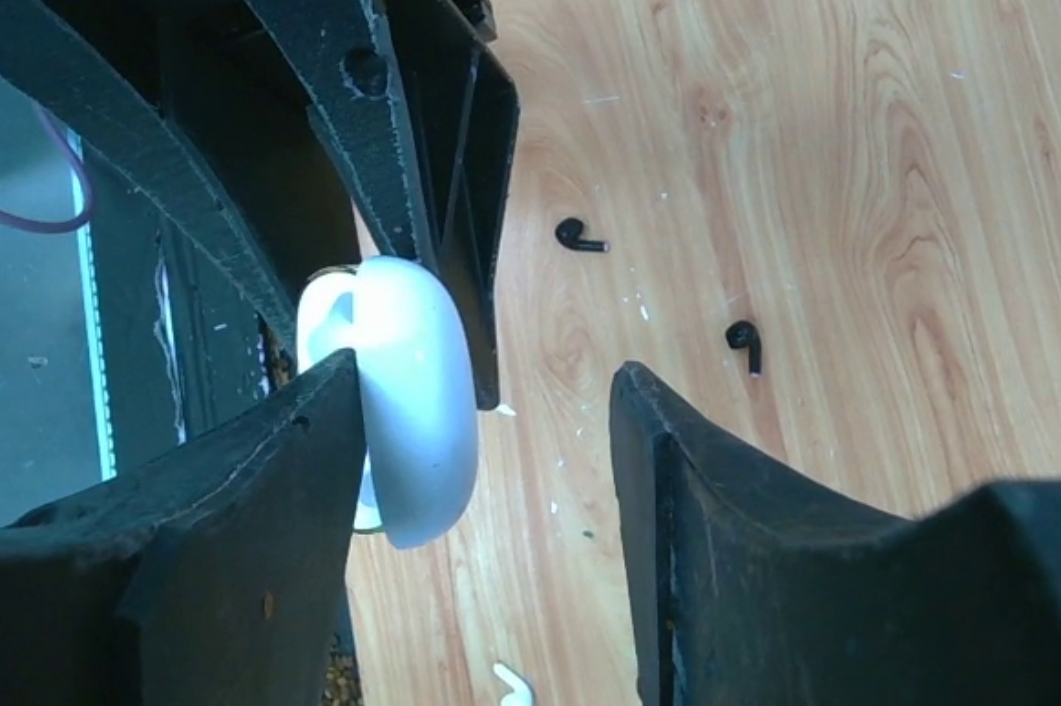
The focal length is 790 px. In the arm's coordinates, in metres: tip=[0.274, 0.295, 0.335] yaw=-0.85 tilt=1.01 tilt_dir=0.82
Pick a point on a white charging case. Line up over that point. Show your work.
White charging case: at (378, 309)
Going straight down, the gripper lands at: (604, 376)
Gap right in the image ≈ -0.016 m
Gap up in the image ≈ 0.012 m
Image right, in the arm's axes = (cos(yaw), sin(yaw)) = (cos(-0.85), sin(-0.85)) = (0.660, -0.751)
Image up, in the arm's axes = (-sin(yaw), cos(yaw)) = (0.751, 0.660)
Move = gap right × image right + gap up × image up = -0.016 × (0.660, -0.751) + 0.012 × (0.751, 0.660) = (-0.002, 0.020) m
Target = tip + move = (0.274, 0.295) + (-0.002, 0.020) = (0.272, 0.315) m
Distance to move = √((-0.002)² + 0.020²) = 0.02010 m
Lined up before moving (within 0.02 m)? 0.02010 ≥ 0.02, so no
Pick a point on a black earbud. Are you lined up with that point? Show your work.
Black earbud: at (744, 336)
Going straight down, the gripper lands at: (604, 376)
Gap right in the image ≈ 0.079 m
Gap up in the image ≈ 0.022 m
Image right, in the arm's axes = (cos(yaw), sin(yaw)) = (cos(-0.85), sin(-0.85)) = (0.660, -0.751)
Image up, in the arm's axes = (-sin(yaw), cos(yaw)) = (0.751, 0.660)
Move = gap right × image right + gap up × image up = 0.079 × (0.660, -0.751) + 0.022 × (0.751, 0.660) = (0.069, -0.045) m
Target = tip + move = (0.274, 0.295) + (0.069, -0.045) = (0.343, 0.250) m
Distance to move = √(0.069² + (-0.045)²) = 0.082 m
Lined up (within 0.02 m)? 0.082 ≥ 0.02, so no
